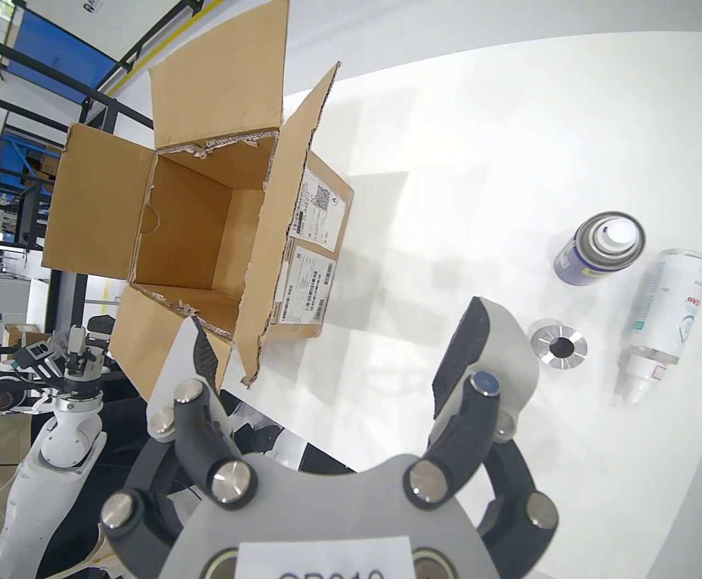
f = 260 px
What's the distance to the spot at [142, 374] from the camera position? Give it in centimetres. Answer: It's 34.0 cm away.
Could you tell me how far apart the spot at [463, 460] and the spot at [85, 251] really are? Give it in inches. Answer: Around 21.6 in.
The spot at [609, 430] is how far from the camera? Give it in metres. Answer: The spot at [609, 430] sits about 0.234 m away.
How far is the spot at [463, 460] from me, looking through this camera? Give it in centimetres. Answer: 6.3 cm, roughly.
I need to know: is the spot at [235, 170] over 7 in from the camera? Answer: yes
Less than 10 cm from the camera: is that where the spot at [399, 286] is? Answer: no
